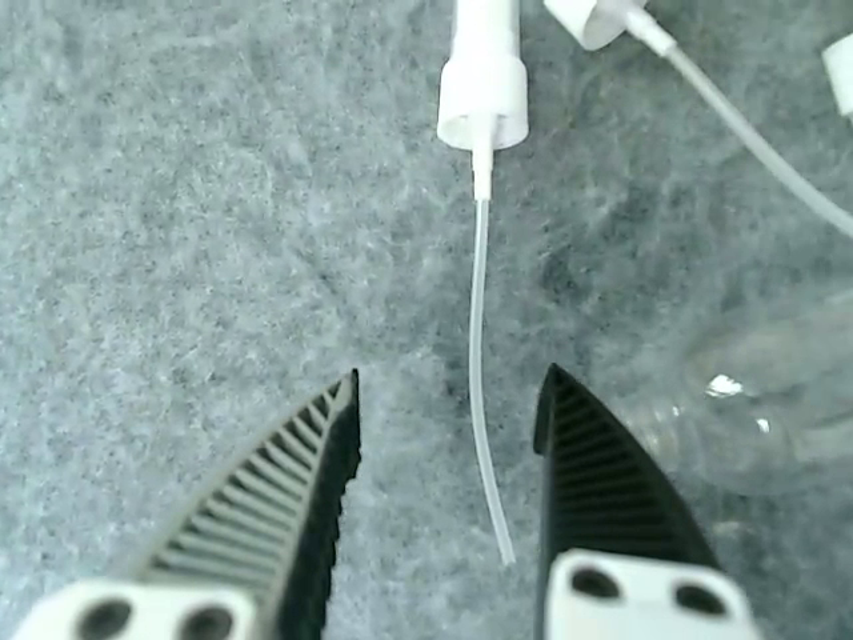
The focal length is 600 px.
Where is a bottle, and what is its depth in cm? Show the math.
Position in the image: (753, 414)
Edges: (726, 321), (766, 494)
Span in the image = sqrt((766 - 726)^2 + (494 - 321)^2) = 178 px
Physical span ≈ 4.3 cm
Depth = focal length * physical span / span in the image = 600 * 4.3 / 178 = 14.5 cm
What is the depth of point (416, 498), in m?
0.15
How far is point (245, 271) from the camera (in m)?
0.15
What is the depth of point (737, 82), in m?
0.15
